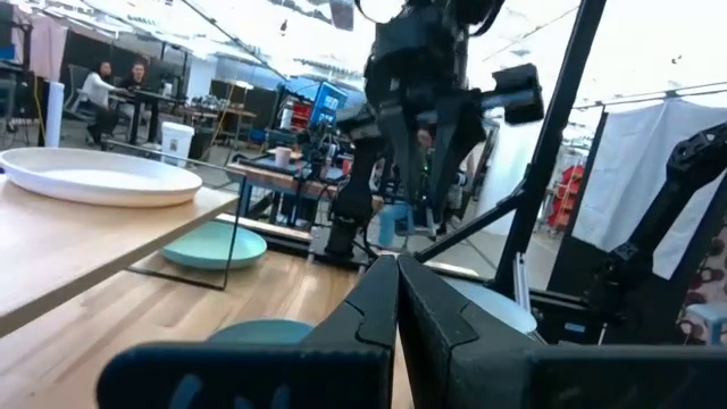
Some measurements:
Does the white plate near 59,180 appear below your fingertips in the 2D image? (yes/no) No.
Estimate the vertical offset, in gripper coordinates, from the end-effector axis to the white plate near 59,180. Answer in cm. Move the gripper 3.3 cm down.
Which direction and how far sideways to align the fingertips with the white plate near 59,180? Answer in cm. From here, 28.7 cm left.
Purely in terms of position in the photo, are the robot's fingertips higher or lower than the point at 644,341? In the photo, the robot's fingertips appear higher than the point at 644,341.
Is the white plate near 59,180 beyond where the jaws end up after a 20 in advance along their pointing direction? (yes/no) no
